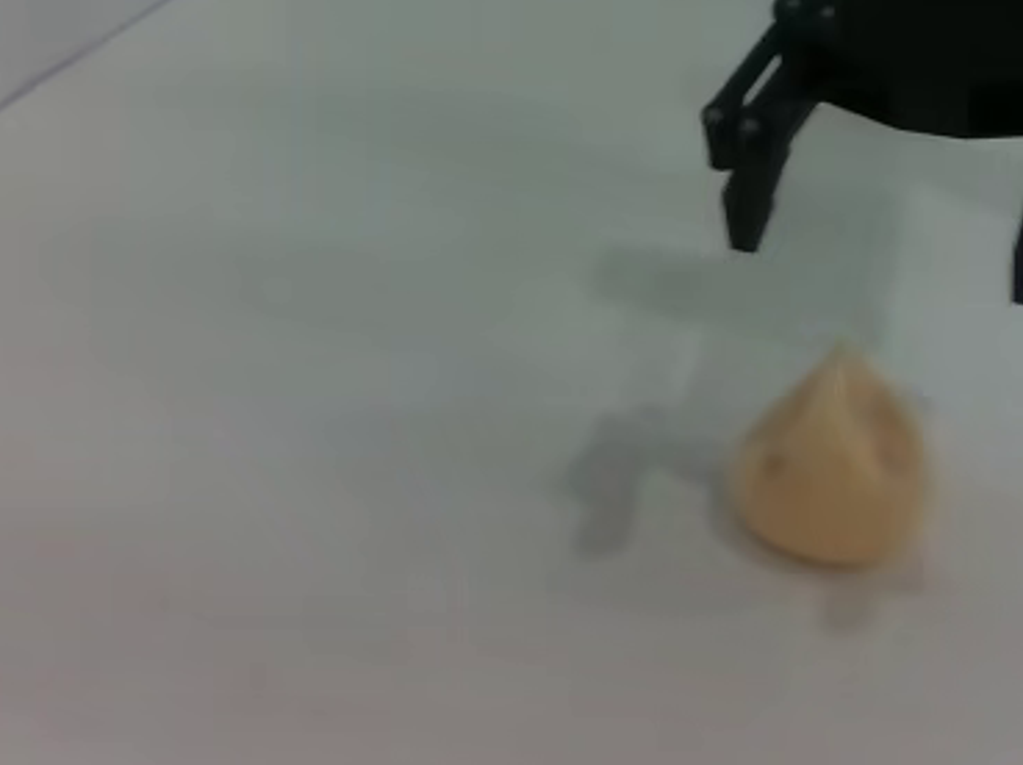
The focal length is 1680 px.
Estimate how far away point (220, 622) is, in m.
0.431
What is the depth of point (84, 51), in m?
0.785
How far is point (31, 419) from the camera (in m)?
0.510
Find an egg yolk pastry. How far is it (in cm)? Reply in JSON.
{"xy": [830, 464], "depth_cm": 45.6}
